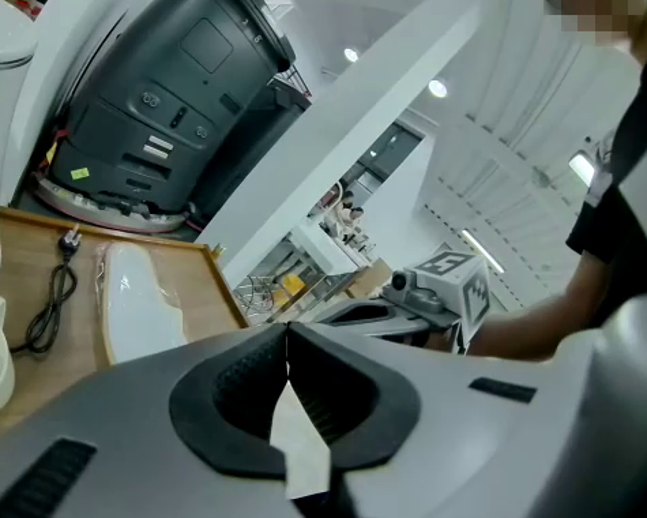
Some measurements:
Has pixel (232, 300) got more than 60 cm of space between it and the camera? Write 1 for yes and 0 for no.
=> 0
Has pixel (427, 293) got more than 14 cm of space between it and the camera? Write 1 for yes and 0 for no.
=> 1
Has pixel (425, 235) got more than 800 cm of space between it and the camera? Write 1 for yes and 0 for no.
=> 0
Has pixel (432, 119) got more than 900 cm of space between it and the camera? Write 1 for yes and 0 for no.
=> 0
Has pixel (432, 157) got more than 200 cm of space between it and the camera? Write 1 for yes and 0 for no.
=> 1
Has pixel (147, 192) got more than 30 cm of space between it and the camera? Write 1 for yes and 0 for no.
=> 1
